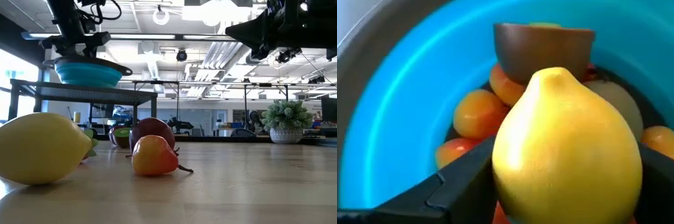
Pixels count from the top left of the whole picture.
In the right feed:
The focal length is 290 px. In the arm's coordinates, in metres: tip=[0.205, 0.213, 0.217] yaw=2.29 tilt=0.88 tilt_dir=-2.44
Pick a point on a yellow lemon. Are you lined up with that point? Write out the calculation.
Yellow lemon: pixel (566, 165)
Going straight down, the gripper lands at: (561, 156)
Error right in the image ≈ -0.005 m
Error up in the image ≈ -0.017 m
Image right, in the arm's axes = (cos(yaw), sin(yaw)) = (cos(2.29), sin(2.29)) = (-0.659, 0.752)
Image up, in the arm's axes = (-sin(yaw), cos(yaw)) = (-0.752, -0.659)
Move = error right · image right + error up · image up = -0.005 · (-0.659, 0.752) + (-0.017) · (-0.752, -0.659) = (0.016, 0.007) m
Goal = tip + move = (0.205, 0.213) + (0.016, 0.007) = (0.221, 0.220) m
Distance to move = √(0.016² + 0.007²) = 0.017 m
Lined up (within 0.02 m)? 0.017 < 0.02, so yes
